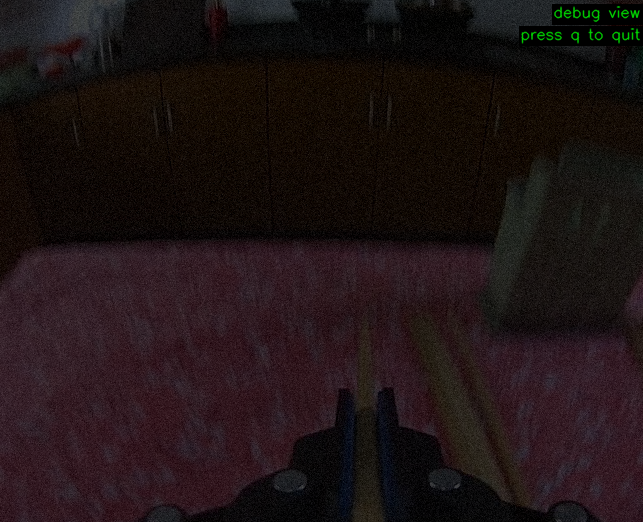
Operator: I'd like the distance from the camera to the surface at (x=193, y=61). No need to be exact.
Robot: About 1.2 m
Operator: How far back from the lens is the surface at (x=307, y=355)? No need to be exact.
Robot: About 0.3 m
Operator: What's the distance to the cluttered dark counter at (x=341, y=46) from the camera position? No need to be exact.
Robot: About 1.2 m
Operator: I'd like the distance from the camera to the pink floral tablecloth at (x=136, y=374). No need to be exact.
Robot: About 0.3 m
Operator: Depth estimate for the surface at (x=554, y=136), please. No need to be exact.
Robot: About 1.3 m
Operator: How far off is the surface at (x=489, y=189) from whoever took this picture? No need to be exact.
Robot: About 1.4 m
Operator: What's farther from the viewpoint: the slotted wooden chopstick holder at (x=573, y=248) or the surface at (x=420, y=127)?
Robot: The surface at (x=420, y=127)
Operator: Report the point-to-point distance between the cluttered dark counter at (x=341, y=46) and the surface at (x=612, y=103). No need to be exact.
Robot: About 1.0 m
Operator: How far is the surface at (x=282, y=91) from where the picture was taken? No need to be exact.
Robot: About 1.3 m
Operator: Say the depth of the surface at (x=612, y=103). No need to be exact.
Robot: About 1.2 m
